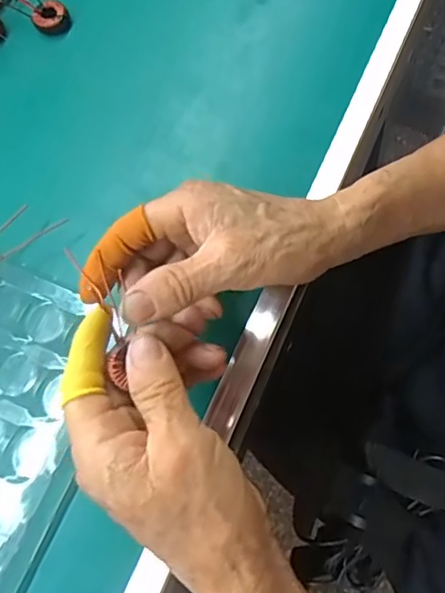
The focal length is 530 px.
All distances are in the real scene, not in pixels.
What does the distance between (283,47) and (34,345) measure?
0.28m

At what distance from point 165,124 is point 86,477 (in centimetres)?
24.6

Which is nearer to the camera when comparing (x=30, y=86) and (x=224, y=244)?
(x=224, y=244)

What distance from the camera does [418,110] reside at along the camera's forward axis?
1006 millimetres

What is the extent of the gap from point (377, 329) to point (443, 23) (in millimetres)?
814

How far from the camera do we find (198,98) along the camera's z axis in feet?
1.28

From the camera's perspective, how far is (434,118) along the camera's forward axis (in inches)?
39.81

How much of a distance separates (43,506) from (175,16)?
0.36 m

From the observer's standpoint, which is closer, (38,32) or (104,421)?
(104,421)

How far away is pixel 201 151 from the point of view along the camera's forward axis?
1.244 ft

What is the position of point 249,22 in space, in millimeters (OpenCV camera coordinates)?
(21, -222, 397)

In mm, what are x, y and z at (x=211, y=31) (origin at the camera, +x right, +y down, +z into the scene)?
(-10, -215, 404)

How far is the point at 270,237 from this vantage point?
272mm

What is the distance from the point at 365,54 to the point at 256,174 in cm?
15.2

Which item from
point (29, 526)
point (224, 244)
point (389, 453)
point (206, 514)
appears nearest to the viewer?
point (206, 514)

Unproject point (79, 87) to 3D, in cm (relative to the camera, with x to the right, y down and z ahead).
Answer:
(-11.0, -16.5, 41.1)

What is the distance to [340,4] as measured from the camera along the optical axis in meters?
0.41

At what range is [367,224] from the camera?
0.953 ft

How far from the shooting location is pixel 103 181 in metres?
0.39

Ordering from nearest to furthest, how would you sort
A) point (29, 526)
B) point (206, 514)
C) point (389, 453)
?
point (206, 514) < point (29, 526) < point (389, 453)

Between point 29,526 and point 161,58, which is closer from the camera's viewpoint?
point 29,526

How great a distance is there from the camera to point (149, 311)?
0.27m

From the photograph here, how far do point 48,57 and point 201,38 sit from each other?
0.12 m
